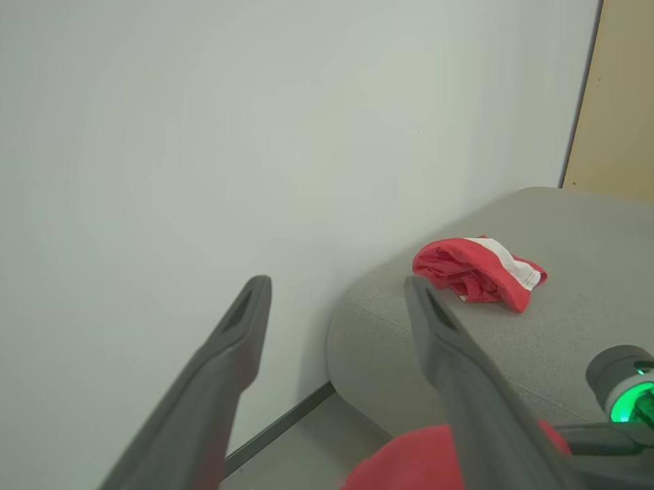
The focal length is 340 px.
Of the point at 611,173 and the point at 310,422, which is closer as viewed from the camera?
the point at 310,422

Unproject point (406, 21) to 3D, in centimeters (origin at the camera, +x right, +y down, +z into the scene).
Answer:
(15.5, -43.4, 63.6)

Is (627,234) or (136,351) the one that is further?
(627,234)

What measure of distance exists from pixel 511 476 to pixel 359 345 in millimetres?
571

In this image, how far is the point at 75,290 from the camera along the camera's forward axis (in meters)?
0.408

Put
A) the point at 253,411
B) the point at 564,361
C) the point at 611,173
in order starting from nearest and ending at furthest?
the point at 564,361, the point at 253,411, the point at 611,173

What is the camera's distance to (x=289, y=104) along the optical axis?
526 mm

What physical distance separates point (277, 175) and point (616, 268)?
64.1cm

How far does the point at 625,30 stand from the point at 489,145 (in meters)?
0.980

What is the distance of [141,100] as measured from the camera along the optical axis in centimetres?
39.7

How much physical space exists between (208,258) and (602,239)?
0.806 m

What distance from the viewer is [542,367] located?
1.414 ft

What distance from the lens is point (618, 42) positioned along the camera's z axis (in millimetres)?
1293

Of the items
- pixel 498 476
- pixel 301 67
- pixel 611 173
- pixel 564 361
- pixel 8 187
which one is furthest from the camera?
pixel 611 173

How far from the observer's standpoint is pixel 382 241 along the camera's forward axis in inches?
31.02

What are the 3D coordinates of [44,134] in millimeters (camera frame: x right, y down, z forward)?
(-286, -112, 347)

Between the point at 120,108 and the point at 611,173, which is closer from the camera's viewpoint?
the point at 120,108

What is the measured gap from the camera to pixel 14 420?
40.1 centimetres

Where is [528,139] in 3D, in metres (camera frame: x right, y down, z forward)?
(0.756, -0.394, 1.210)

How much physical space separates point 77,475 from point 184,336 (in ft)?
0.752

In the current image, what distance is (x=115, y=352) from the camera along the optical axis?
461 mm

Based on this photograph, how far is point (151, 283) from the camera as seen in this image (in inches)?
18.39
